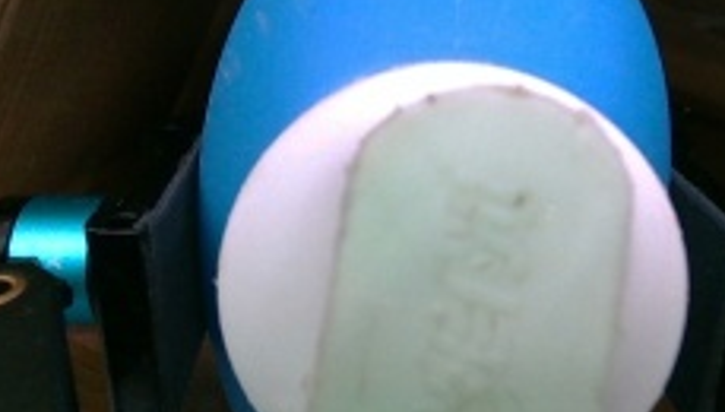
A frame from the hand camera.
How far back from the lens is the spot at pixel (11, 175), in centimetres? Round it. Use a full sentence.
The depth of the spot at pixel (11, 175) is 12 cm.

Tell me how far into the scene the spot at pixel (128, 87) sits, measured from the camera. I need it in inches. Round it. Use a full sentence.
Measured from the camera, the spot at pixel (128, 87) is 6 in away.

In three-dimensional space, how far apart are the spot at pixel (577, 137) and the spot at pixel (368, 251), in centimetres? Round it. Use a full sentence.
The direct distance between the spot at pixel (577, 137) and the spot at pixel (368, 251) works out to 2 cm.

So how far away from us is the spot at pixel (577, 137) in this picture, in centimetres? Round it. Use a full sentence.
The depth of the spot at pixel (577, 137) is 6 cm.

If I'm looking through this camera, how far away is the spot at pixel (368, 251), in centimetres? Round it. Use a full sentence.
The distance from the camera to the spot at pixel (368, 251) is 6 cm.

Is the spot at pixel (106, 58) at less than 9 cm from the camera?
No.

